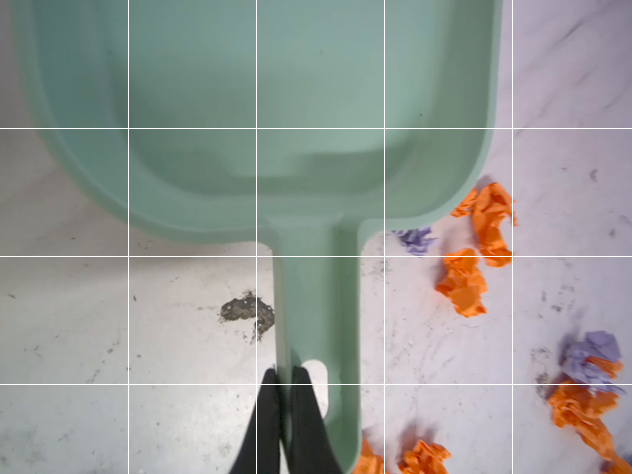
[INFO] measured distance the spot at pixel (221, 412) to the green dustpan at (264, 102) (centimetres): 15.3
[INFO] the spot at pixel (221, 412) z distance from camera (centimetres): 14.6
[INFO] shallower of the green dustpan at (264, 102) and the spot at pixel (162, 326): green dustpan at (264, 102)
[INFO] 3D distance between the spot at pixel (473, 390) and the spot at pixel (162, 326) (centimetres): 22.5
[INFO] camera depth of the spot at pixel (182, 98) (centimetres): 10.0
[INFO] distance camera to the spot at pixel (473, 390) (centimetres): 21.7
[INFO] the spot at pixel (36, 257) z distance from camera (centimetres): 10.9
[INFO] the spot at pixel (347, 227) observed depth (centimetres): 8.7
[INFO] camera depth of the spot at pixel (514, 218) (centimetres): 20.2
